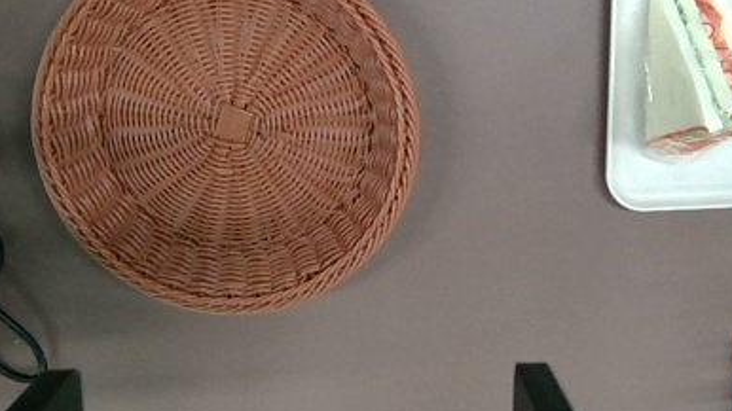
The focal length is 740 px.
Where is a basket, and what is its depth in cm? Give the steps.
Location: (228, 114)
Endpoints: (33, 125), (418, 125)
Apparent span = 418 - 33 = 385 px
Actual span ≈ 28.9 cm
Distance from the camera = focal length · actual span / apparent span = 740 · 28.9 / 385 = 55.5 cm
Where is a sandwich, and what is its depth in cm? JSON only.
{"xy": [704, 101], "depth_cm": 51.8}
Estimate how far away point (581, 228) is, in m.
0.638
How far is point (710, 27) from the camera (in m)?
0.553
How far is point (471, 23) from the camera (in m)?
0.597
